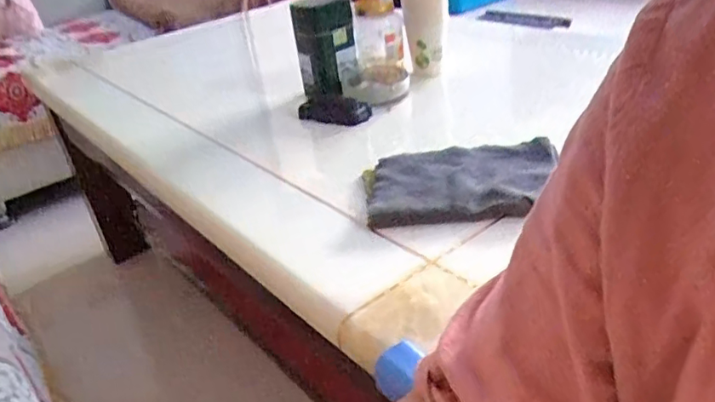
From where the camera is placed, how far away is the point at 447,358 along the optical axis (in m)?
0.309

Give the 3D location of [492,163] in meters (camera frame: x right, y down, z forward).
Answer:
(0.150, -0.042, 0.632)

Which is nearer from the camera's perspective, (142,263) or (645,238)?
(645,238)

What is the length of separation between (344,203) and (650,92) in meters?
0.745

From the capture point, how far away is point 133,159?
78.6cm

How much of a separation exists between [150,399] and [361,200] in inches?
49.27

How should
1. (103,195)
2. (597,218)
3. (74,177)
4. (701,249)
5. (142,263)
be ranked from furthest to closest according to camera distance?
(74,177) → (142,263) → (103,195) → (597,218) → (701,249)

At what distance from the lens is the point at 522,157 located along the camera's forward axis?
2.097 ft

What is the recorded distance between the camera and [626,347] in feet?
0.758

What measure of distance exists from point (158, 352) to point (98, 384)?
0.171 m

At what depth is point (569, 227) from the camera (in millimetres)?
241

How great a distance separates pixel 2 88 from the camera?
58.32 inches

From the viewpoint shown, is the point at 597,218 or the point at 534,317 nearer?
the point at 597,218

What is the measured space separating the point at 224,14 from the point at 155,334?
875 mm

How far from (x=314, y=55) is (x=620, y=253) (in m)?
0.727

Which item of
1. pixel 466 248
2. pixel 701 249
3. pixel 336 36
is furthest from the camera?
pixel 336 36

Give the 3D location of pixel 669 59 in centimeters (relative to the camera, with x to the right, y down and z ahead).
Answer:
(11.9, -5.4, 21.7)

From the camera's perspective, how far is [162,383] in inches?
62.58

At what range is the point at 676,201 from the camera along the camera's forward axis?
0.204 meters

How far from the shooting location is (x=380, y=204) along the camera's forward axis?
59.8cm

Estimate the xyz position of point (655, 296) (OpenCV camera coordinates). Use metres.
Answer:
(0.113, 0.036, 0.215)

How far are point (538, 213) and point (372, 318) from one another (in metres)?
0.218
